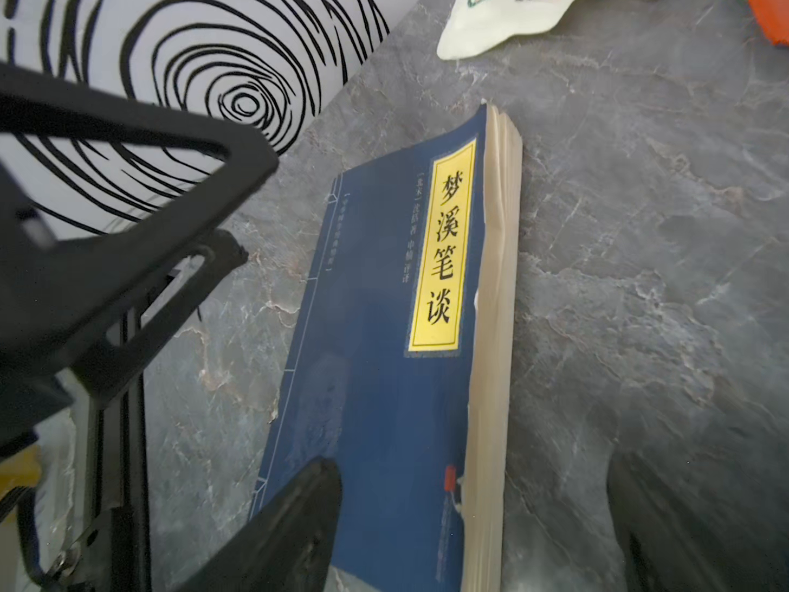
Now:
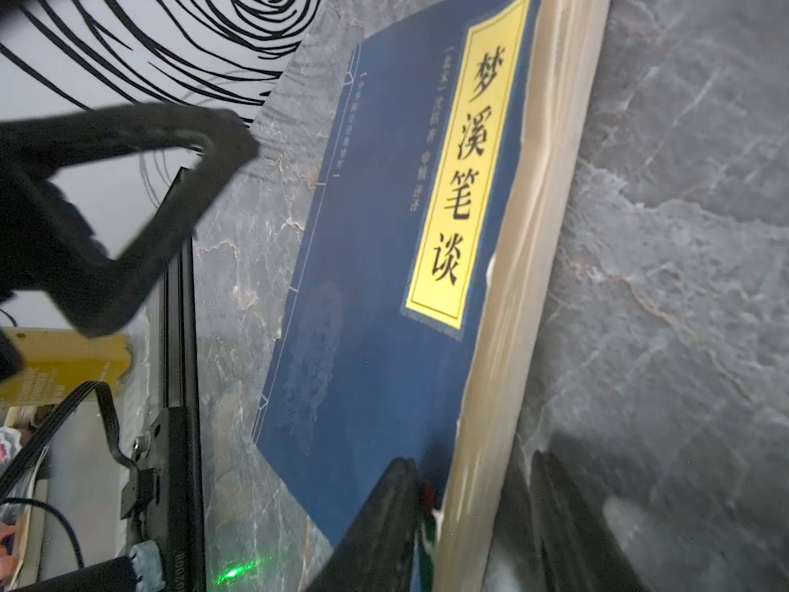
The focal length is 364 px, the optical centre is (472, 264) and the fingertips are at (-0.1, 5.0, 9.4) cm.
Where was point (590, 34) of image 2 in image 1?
[515, 168]
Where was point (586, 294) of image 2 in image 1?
[522, 330]
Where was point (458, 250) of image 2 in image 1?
[447, 299]
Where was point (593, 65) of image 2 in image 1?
[519, 186]
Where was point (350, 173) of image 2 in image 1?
[342, 266]
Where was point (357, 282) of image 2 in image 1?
[360, 346]
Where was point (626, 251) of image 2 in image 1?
[544, 300]
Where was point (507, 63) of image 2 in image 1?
[465, 180]
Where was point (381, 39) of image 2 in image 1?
[363, 170]
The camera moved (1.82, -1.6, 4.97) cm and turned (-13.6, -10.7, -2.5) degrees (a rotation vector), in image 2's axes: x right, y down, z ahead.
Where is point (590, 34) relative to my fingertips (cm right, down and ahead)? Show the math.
Match in image 1: (515, 168)
Lens distortion: small, but non-square pixels can throw off triangulation
Depth by eye ≈ 10.0 cm
Right of the camera ≈ 3.3 cm
Down from the camera ≈ -5.9 cm
From the fingertips = (right, down, depth) - fingertips = (3.3, -5.9, 10.0) - (-0.1, 5.0, 9.4) = (3.4, -10.9, 0.6) cm
Between the fingers? no
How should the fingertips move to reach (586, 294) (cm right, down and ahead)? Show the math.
Match in image 1: (522, 330)
Lens distortion: small
With the camera's turn undone = (522, 330) rotated by (13.6, 10.7, 2.5) degrees = (592, 247)
Disparity in y = 247 - 294 = -47 px
Pixels from centre = 247 - 264 = -17 px
Depth = (focal length × move down - pixels from centre × move ahead) / disparity = (364 × (-1.6) - (-17) × 4.97) / (-47) = (-582.4 - (-84.49)) / (-47) = -497.91 / (-47) = 10.6 cm
Right of the camera = (x - centre x) × depth / focal length = (586 - 472) × 10.6 / 364 = 3.3 cm
Down from the camera = (y - centre y) × depth / focal length = (294 - 264) × 10.6 / 364 = 0.9 cm
From the fingertips = (right, down, depth) - fingertips = (3.3, 0.9, 10.6) - (-0.1, 5.0, 9.4) = (3.4, -4.1, 1.2) cm
Between the fingers? no
